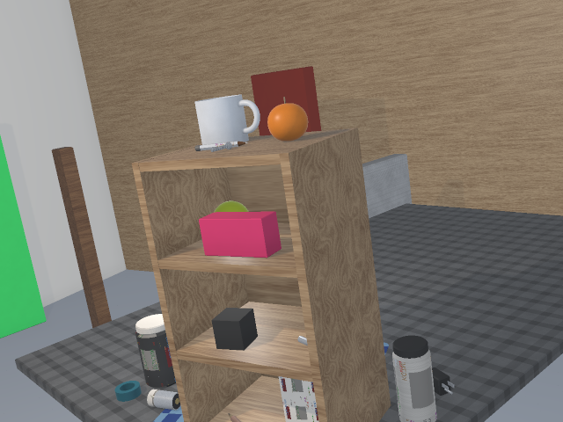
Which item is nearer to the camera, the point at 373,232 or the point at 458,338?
the point at 458,338

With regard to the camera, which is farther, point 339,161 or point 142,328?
point 142,328

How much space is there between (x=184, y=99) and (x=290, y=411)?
329.5 centimetres

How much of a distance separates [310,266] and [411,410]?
0.34 meters

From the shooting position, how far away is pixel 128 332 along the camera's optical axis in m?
1.62

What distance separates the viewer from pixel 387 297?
1.59 m

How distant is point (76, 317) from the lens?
395.8 centimetres

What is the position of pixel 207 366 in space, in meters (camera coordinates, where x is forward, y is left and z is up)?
(1.103, 0.134, -0.280)

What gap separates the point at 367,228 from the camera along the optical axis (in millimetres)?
1017

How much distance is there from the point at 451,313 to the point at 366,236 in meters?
0.54

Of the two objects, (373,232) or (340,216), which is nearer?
(340,216)

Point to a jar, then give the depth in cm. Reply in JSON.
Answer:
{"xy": [155, 352], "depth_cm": 126.8}

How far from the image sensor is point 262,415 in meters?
1.10

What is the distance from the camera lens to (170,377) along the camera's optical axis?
4.224 feet

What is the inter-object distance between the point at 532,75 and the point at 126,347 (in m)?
2.28

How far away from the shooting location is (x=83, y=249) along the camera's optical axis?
2.51 m

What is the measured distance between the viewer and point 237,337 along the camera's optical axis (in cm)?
99.5

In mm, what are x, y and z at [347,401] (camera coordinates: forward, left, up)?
(953, -102, -297)

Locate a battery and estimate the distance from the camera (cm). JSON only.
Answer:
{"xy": [164, 399], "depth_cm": 118.8}
